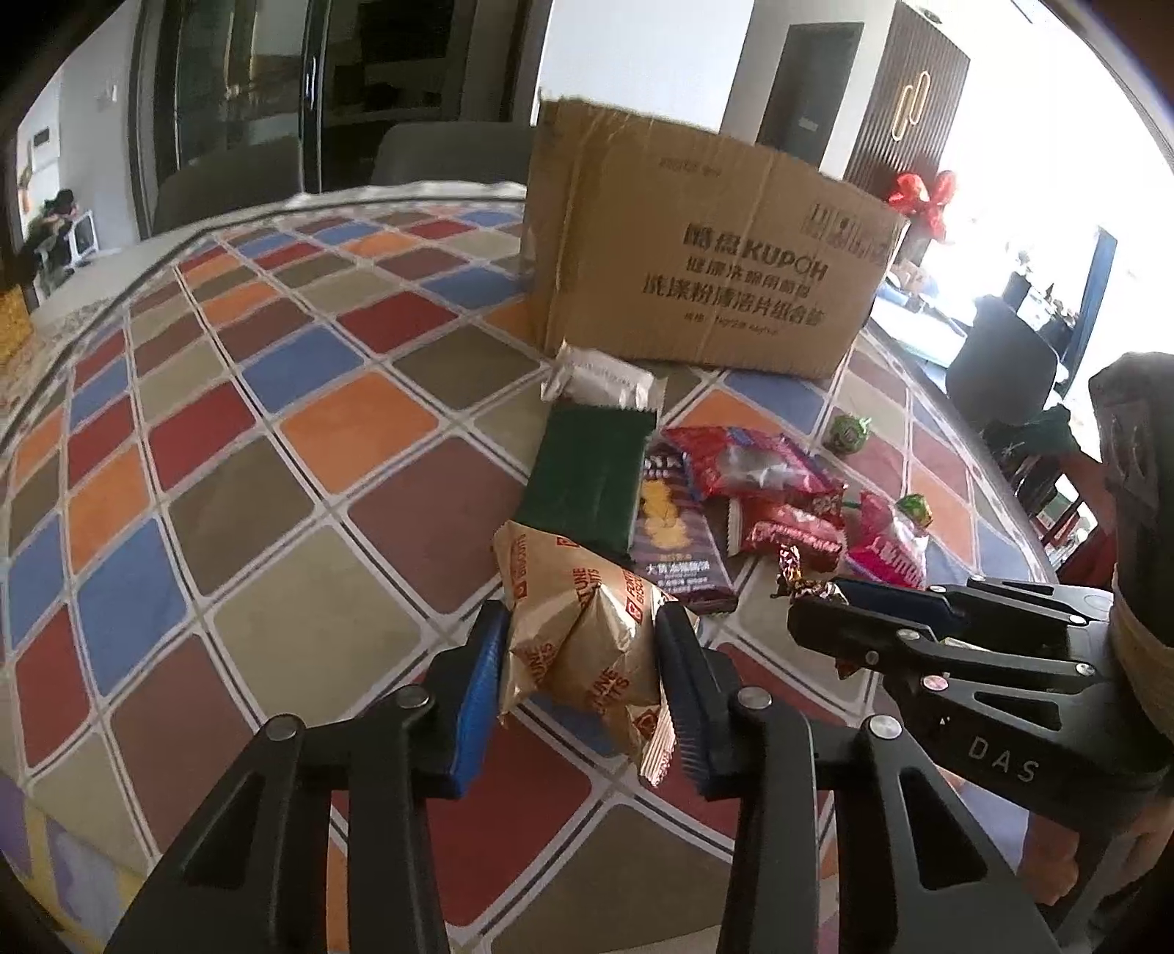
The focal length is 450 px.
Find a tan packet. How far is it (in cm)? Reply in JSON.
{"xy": [580, 627], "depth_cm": 10.8}
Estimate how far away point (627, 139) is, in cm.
15.7
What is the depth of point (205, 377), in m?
0.21
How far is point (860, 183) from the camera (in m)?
1.69
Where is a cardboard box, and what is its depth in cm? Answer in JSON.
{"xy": [674, 243], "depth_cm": 20.5}
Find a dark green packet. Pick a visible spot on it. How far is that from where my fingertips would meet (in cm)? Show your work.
Where the fingertips would meet: at (580, 616), depth ≈ 13.1 cm
Dark green packet: at (580, 494), depth ≈ 17.6 cm
Forward = object depth - fingertip depth = 17.6 - 13.1 = 4.5 cm
Right of the fingertips ≈ 0.0 cm
Down from the fingertips ≈ -3.6 cm
Distance = √(forward² + right² + down²) = √(4.5² + 0.0² + (-3.6)²) = 5.8 cm
